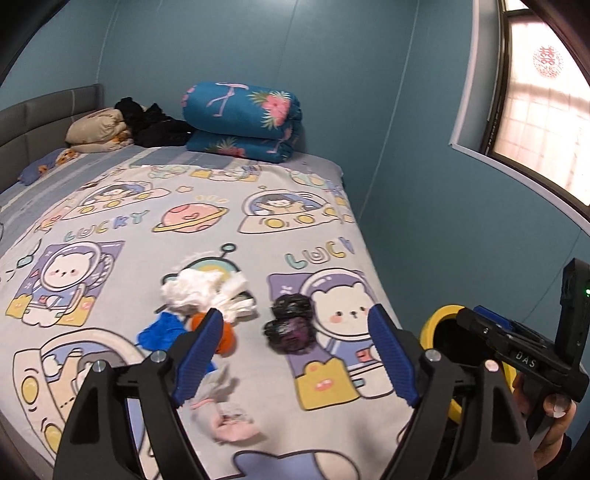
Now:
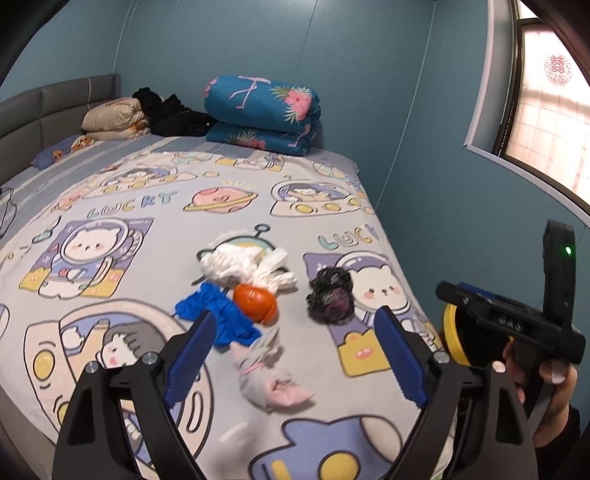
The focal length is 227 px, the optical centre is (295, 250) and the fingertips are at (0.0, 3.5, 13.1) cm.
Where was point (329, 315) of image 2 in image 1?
[286, 346]
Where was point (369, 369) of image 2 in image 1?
[328, 402]
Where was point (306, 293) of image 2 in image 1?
[267, 319]
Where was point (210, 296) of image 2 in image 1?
[168, 327]
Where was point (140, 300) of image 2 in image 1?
[108, 329]
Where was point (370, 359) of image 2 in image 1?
[329, 391]
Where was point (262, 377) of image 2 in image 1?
[207, 414]
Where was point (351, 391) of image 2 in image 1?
[306, 426]
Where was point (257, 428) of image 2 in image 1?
[210, 457]
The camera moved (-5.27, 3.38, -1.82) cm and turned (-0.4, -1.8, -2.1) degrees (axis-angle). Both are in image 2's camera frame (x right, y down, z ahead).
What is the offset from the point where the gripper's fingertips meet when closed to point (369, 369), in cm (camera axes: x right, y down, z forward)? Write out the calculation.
Same point in image 1: (328, 402)
Lens distortion: too large to triangulate
Depth: about 24.6 cm
Right of the camera: about 9.4 cm
Down from the camera: about 14.9 cm
Offset = (right, down, depth) - fingertips = (9.4, 14.9, 24.6) - (0.0, 3.5, 13.1) = (9.4, 11.4, 11.5) cm
Would closing now pinch that exact spot? no
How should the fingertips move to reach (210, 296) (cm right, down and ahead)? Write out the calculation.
Same point in image 1: (168, 327)
Lens distortion: too large to triangulate
Depth: about 27.1 cm
Right of the camera: about -10.8 cm
Down from the camera: about 5.8 cm
Offset = (right, down, depth) - fingertips = (-10.8, 5.8, 27.1) - (0.0, 3.5, 13.1) = (-10.8, 2.3, 14.0) cm
Would closing now pinch that exact spot? no
